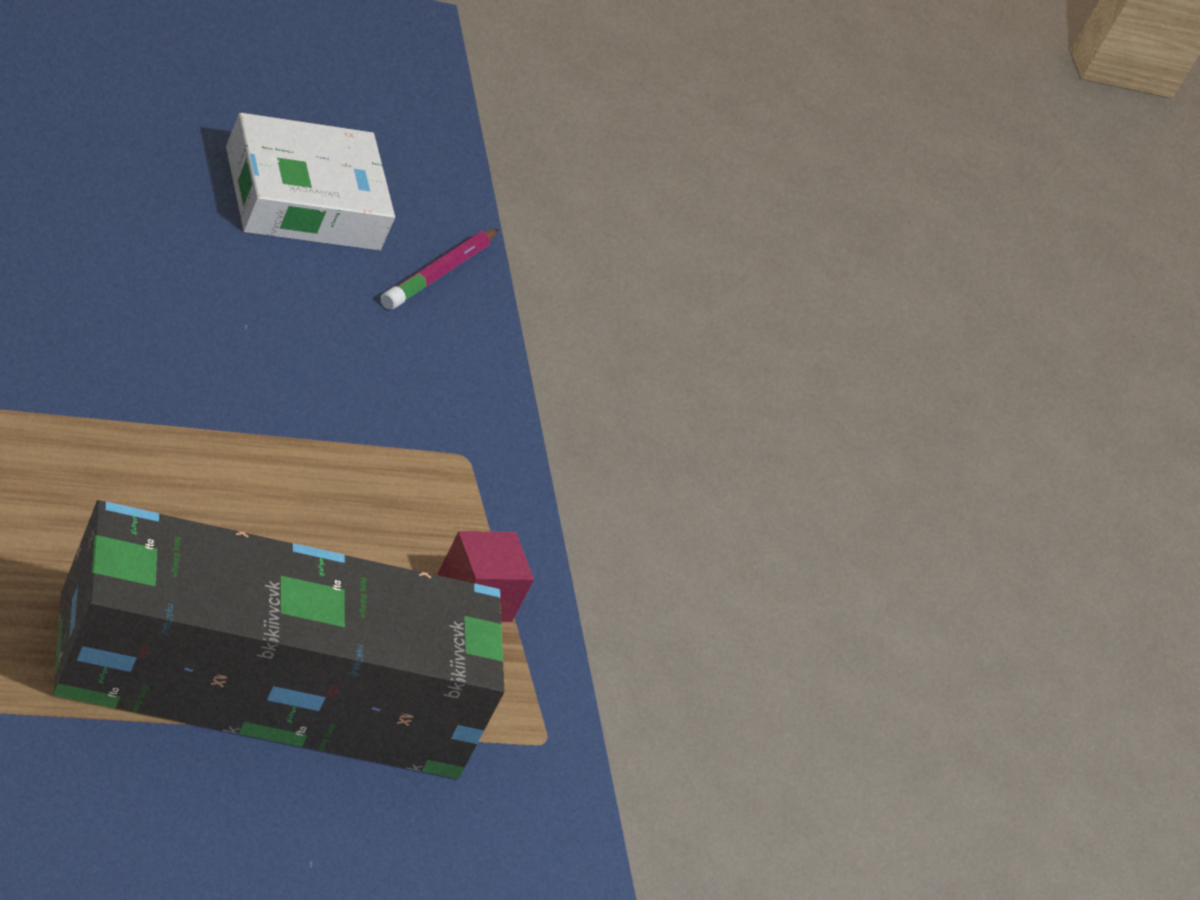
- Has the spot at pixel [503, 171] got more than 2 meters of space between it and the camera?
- Yes
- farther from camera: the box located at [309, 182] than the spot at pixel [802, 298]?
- No
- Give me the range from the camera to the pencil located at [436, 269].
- 1.98 meters
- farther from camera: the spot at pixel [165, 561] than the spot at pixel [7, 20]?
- No
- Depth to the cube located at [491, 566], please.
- 1.78 meters
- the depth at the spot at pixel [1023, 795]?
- 2.93 meters
